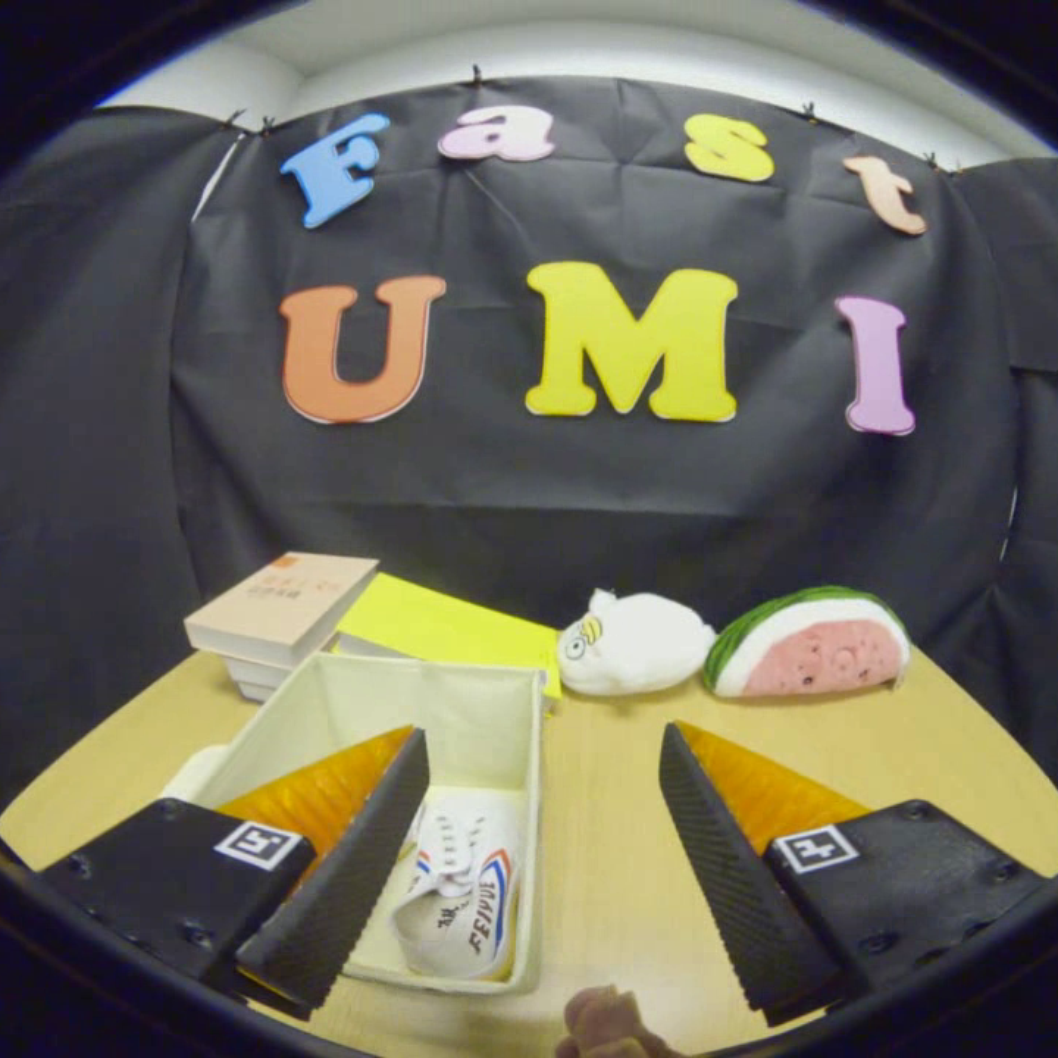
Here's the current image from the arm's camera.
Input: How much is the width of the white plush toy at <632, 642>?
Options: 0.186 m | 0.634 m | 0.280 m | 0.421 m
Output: 0.186 m
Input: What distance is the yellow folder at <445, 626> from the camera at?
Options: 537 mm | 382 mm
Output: 537 mm
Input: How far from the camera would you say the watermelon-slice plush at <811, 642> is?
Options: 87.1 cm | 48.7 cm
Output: 48.7 cm
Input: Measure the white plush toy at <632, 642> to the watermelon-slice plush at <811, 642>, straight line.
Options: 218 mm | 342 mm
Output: 218 mm
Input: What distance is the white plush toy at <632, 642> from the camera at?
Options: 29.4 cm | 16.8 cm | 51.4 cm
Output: 51.4 cm
